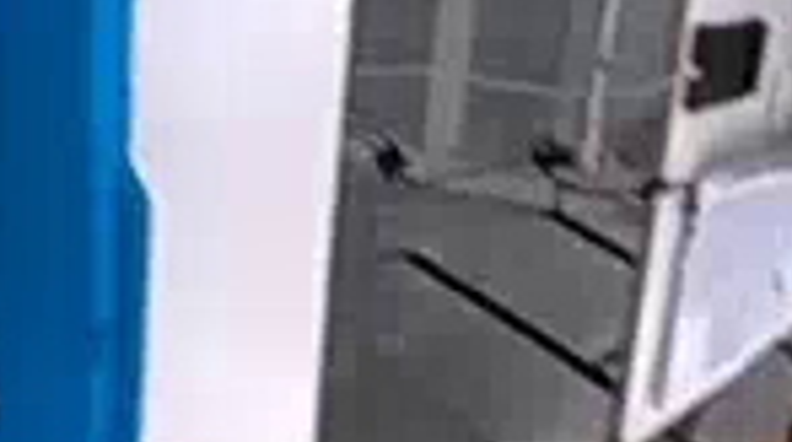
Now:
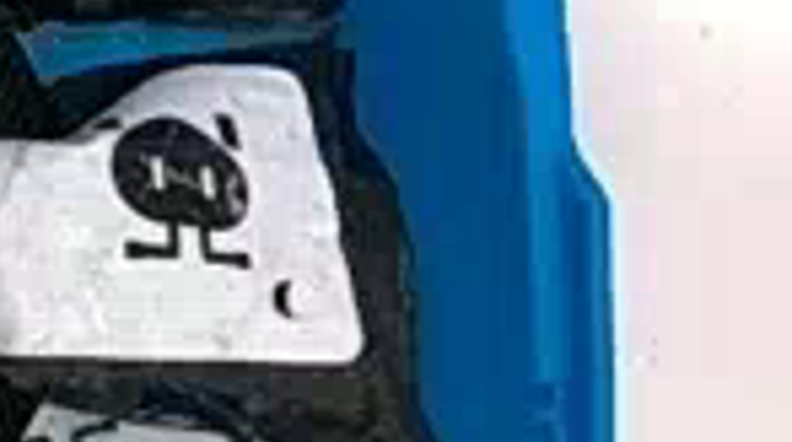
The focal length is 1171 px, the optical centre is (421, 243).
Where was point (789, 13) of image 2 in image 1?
[309, 38]
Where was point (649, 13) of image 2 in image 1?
[200, 37]
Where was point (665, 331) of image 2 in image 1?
[195, 273]
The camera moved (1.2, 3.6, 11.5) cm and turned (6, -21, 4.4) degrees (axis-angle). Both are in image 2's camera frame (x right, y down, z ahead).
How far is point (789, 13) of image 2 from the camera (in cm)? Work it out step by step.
Match in image 1: (309, 38)
Lens distortion: small
With the camera's turn undone = (309, 38) rotated by (-6, 21, -4.4) degrees = (734, 152)
Shift in y = 152 - 13 = 139 px
Pixels from centre = 152 - 243 = -91 px
Depth = (focal length * move down - pixels from centre * move ahead) / shift = (1171 * 3.6 - (-91) * 11.5) / 139 = (4215.6 - (-1046.5)) / 139 = 5262.1 / 139 = 37.9 cm
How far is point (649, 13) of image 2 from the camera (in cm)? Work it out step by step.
Match in image 1: (200, 37)
Lens distortion: small
With the camera's turn undone = (200, 37) rotated by (-6, 21, -4.4) degrees = (624, 164)
Shift in y = 164 - 13 = 151 px
Pixels from centre = 164 - 243 = -79 px
Depth = (focal length * move down - pixels from centre * move ahead) / shift = (1171 * 3.6 - (-79) * 11.5) / 151 = (4215.6 - (-908.5)) / 151 = 5124.1 / 151 = 33.9 cm
